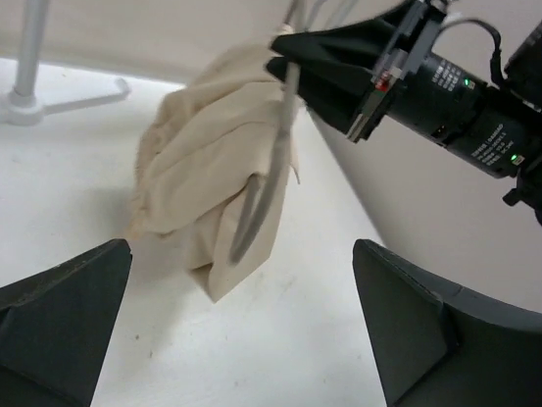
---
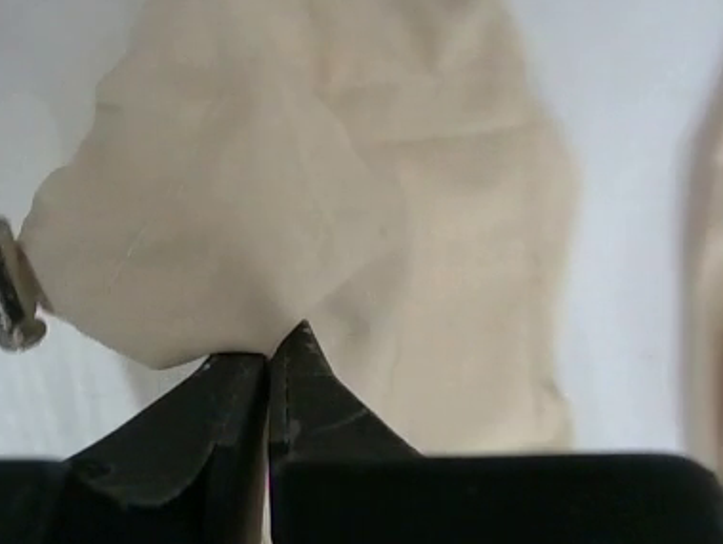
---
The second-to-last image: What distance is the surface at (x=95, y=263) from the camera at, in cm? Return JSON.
{"result_cm": 11.5}
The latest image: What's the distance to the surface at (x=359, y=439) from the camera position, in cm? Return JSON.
{"result_cm": 8.5}
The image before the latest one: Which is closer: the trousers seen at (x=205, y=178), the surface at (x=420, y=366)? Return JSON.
{"result": "surface at (x=420, y=366)"}
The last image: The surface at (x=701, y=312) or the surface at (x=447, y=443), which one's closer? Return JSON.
{"result": "surface at (x=447, y=443)"}
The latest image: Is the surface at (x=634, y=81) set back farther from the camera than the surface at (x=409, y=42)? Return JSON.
{"result": true}
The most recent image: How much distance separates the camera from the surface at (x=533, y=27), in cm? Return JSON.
{"result_cm": 24.7}
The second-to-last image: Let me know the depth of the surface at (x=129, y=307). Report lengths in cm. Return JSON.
{"result_cm": 48.3}
